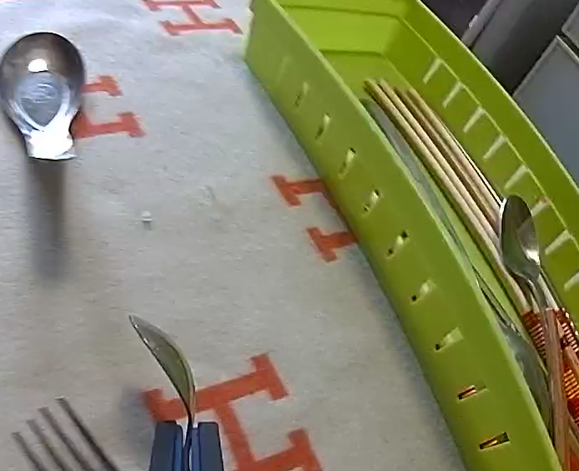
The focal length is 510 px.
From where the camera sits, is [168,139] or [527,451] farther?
[168,139]

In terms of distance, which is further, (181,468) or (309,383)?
(309,383)

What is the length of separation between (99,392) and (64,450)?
0.071 feet

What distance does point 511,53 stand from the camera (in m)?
0.69

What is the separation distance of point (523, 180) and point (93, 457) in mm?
238

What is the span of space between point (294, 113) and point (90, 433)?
6.48 inches

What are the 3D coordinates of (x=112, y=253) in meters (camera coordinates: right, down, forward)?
(-0.062, 0.006, 0.173)

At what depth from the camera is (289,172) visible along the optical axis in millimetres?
226

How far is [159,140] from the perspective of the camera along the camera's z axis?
0.692ft

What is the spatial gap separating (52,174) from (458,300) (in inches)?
6.17

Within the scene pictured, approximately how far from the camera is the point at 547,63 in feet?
2.04

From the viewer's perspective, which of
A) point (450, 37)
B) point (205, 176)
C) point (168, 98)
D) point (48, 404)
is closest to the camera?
point (48, 404)

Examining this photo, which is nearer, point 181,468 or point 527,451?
point 181,468

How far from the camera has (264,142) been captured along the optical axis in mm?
232

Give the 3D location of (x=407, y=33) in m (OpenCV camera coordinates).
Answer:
(0.078, -0.126, 0.300)

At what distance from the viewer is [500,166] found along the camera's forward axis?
26.4 centimetres

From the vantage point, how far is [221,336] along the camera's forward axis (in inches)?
6.71

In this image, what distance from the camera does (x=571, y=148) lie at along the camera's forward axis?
2.037 feet

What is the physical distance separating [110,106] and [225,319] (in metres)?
0.11

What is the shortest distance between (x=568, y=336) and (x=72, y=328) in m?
0.22

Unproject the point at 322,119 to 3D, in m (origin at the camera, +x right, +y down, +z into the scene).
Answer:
(0.015, -0.050, 0.217)

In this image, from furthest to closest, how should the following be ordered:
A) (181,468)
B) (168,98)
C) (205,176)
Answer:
1. (168,98)
2. (205,176)
3. (181,468)

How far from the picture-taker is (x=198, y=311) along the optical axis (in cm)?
17.2
